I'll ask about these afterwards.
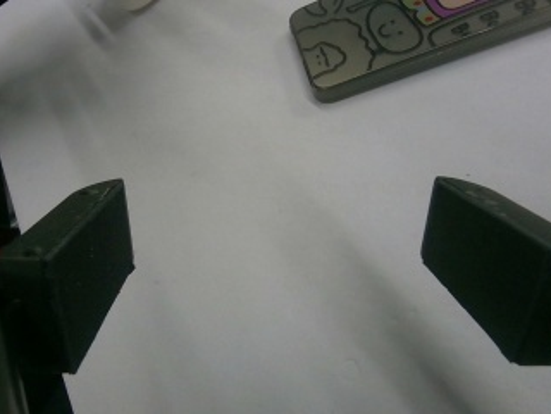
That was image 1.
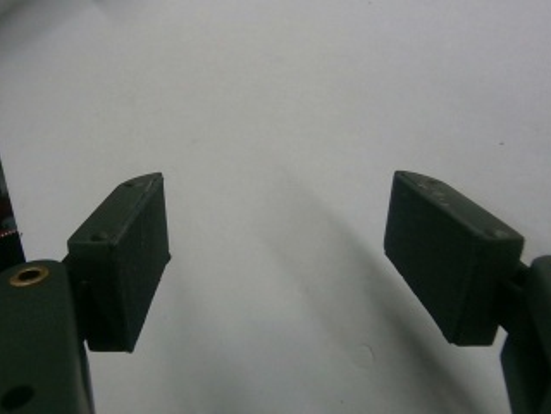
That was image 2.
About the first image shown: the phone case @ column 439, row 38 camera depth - 7.3in
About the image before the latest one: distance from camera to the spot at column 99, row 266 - 3.1in
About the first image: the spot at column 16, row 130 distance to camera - 11.4in
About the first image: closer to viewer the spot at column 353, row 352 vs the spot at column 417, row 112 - the spot at column 353, row 352
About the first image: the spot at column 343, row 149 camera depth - 7.2in
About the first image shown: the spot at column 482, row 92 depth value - 7.0in
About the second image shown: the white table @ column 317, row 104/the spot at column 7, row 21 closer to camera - the white table @ column 317, row 104
